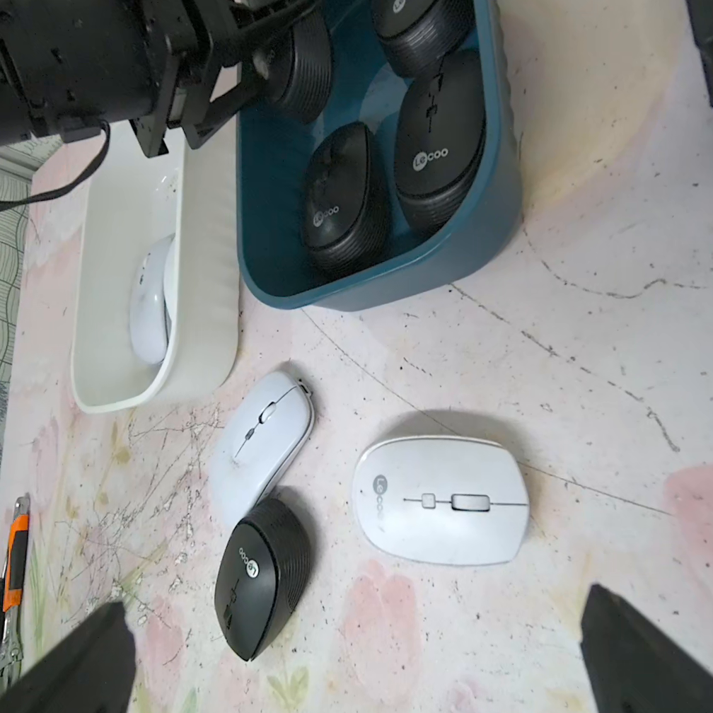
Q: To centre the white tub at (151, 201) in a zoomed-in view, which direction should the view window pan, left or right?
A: Left
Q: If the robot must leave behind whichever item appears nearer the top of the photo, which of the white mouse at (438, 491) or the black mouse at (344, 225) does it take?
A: The white mouse
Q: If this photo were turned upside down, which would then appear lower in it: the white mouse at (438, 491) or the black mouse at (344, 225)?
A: The black mouse
